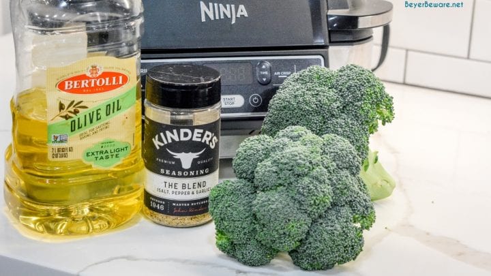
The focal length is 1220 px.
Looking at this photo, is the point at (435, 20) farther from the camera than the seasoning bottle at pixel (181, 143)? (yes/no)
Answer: yes
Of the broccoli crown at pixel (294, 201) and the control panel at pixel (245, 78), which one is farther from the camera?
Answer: control panel
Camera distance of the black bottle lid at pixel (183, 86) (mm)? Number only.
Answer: 1076
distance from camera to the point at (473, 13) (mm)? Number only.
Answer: 1527
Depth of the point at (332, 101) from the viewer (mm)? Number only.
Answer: 1128
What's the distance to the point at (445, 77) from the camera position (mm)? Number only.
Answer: 1573
